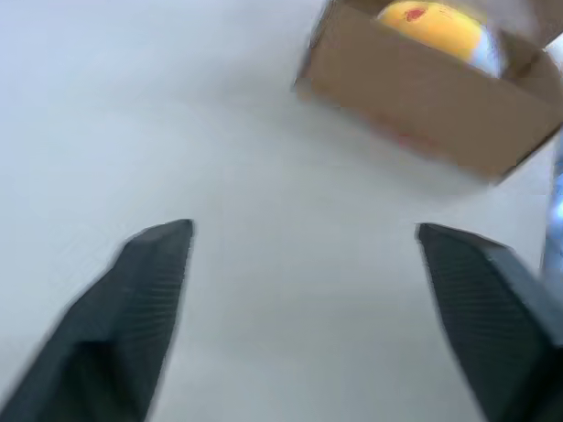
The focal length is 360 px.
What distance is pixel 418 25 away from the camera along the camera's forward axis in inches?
9.10

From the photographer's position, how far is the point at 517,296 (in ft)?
0.201

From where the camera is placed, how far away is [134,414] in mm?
67

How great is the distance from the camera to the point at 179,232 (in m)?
0.093

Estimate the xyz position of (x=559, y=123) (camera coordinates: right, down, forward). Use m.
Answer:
(0.168, -0.053, 0.214)

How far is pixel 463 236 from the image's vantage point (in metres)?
0.081

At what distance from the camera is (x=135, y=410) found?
0.217 ft

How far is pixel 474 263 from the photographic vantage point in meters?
0.073

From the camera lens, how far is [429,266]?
97 mm

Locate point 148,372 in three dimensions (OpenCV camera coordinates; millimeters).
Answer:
(-25, 31, 69)

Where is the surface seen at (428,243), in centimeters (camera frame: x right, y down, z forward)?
(4.0, 0.9, 9.7)

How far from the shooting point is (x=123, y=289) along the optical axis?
6.3 centimetres
